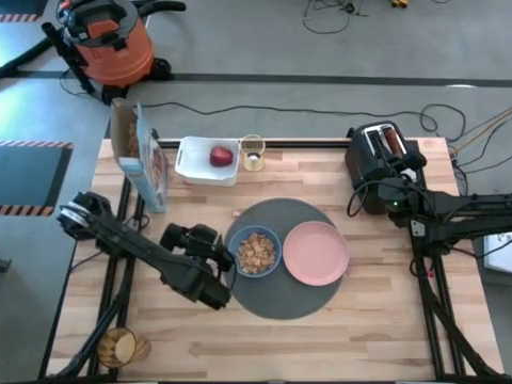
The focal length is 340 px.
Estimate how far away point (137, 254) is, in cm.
64.5
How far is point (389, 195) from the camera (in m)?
0.740
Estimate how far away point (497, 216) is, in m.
0.735
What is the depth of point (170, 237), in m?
0.816
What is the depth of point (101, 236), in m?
0.626
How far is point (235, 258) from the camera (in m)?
0.824
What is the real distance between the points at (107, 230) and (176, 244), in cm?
21.7
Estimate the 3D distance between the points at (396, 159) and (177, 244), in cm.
58.3
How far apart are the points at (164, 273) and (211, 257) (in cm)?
18.7
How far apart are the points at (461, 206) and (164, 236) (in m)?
0.684
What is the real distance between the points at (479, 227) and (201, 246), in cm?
67.6
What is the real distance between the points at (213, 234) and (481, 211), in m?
0.588
